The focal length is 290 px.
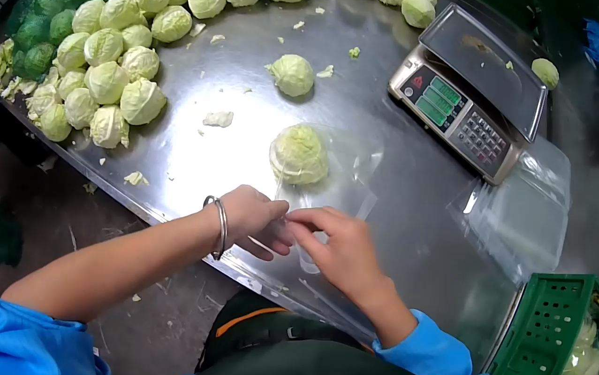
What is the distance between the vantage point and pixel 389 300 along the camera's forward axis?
276 mm

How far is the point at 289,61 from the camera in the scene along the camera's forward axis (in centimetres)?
55.7

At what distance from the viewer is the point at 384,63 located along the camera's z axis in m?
0.663

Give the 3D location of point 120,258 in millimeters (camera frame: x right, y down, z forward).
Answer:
(-139, 55, 189)

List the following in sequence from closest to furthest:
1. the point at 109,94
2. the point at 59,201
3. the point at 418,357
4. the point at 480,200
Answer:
the point at 418,357 → the point at 109,94 → the point at 480,200 → the point at 59,201

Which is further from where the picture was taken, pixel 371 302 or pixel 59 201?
pixel 59 201

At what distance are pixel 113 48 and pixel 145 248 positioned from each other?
0.576 meters

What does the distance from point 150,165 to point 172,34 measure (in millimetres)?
351

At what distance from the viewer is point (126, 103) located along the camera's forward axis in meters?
0.523

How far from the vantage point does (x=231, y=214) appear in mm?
263

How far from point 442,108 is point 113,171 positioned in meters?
0.765

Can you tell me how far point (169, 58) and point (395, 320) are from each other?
2.503 ft

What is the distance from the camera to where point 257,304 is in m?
0.528

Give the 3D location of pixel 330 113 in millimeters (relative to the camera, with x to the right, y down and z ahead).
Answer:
(69, -162, 622)

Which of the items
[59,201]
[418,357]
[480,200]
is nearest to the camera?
[418,357]

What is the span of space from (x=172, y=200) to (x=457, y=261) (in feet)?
2.054

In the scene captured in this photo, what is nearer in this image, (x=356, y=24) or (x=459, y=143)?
(x=459, y=143)

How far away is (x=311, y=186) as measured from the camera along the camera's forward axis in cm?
54.5

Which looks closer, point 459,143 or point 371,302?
point 371,302

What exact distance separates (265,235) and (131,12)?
2.160ft

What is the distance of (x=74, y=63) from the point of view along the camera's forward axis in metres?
0.539

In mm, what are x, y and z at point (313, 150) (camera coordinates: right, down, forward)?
(24, -63, 496)

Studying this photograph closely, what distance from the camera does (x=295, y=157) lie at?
49.4 centimetres
